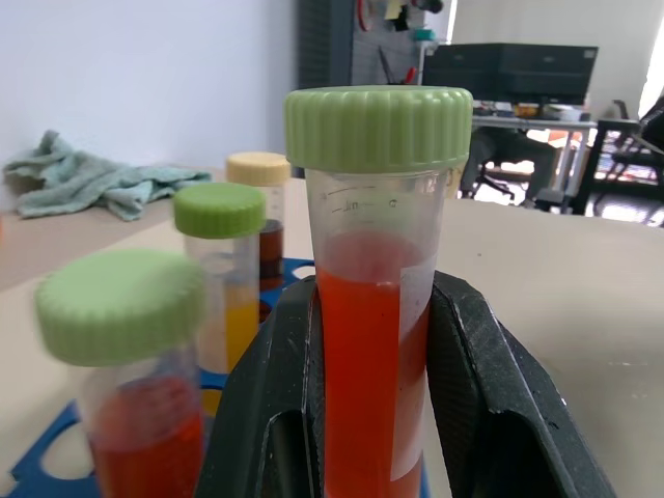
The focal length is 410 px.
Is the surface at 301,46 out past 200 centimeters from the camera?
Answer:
No
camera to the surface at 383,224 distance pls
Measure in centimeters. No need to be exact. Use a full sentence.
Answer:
In this image, the depth of the surface at 383,224 is roughly 7 centimeters.
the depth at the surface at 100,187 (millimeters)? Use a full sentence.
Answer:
The distance between the lens and the surface at 100,187 is 508 millimeters.
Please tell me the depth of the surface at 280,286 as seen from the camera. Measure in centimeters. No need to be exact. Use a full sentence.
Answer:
The depth of the surface at 280,286 is 24 centimeters.
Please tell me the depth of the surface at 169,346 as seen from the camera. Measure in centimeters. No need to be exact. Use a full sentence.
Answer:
The surface at 169,346 sits 9 centimeters from the camera.
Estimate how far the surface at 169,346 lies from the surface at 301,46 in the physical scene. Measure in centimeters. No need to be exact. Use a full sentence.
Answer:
The distance from the surface at 301,46 to the surface at 169,346 is 113 centimeters.
